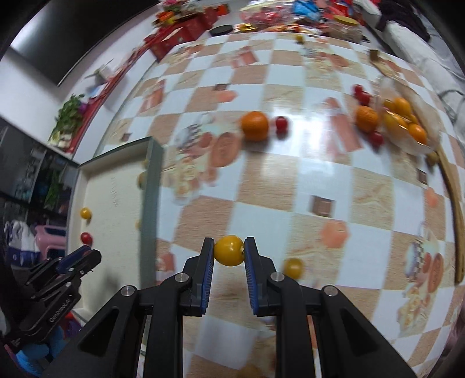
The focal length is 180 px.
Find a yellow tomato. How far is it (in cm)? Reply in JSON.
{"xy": [228, 251], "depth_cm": 11.0}
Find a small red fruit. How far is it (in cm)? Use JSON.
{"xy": [375, 138], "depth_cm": 15.5}
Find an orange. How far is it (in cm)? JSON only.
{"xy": [365, 116], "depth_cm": 15.3}
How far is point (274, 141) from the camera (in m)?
0.206
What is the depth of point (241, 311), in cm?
16.0
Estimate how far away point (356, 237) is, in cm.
14.8
